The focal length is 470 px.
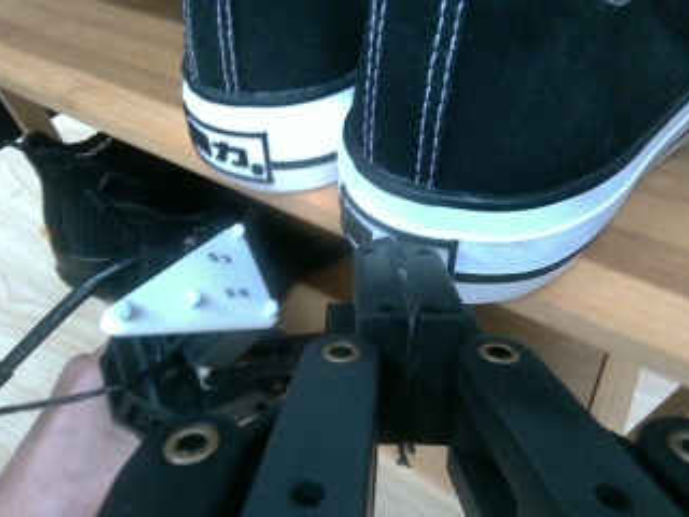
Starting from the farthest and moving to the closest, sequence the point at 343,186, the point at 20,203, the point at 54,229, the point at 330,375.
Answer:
the point at 20,203 > the point at 54,229 > the point at 343,186 > the point at 330,375

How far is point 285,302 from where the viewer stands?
0.354 meters

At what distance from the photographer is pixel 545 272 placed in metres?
0.121

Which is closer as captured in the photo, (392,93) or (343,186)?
(392,93)

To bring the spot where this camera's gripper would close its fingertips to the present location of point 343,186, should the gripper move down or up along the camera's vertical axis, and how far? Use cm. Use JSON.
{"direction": "up", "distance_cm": 2.7}

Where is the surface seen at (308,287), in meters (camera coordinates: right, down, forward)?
(-0.027, 0.022, 0.362)

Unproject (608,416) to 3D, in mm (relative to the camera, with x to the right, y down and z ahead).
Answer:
(160, 96, 281)

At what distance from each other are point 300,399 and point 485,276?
0.074 metres

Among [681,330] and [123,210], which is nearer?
[681,330]

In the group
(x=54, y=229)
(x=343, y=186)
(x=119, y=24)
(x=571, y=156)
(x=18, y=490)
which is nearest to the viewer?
(x=571, y=156)

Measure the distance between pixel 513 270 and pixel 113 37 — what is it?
241 millimetres

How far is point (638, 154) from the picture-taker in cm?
11.2

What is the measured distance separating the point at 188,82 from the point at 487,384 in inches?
4.66

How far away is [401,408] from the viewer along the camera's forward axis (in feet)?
0.268

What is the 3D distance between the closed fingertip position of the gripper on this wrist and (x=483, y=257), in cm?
2.7

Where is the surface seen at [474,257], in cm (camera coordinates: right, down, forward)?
(3.2, 0.0, 11.7)

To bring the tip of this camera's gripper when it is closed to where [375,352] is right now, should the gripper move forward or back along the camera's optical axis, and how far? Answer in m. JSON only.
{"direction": "back", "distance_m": 0.039}

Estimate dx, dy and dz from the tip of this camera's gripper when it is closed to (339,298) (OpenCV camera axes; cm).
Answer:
(-1.3, 2.4, 24.1)

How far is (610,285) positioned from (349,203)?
0.074m

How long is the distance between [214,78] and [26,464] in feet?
0.690

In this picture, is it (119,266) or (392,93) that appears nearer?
(392,93)

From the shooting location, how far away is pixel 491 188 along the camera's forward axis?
0.111 metres

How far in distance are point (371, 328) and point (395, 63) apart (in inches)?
2.47

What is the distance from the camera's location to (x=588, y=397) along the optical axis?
0.293m

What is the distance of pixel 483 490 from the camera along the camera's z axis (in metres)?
0.070

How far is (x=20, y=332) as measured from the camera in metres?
0.351

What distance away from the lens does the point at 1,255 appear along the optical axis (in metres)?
0.405
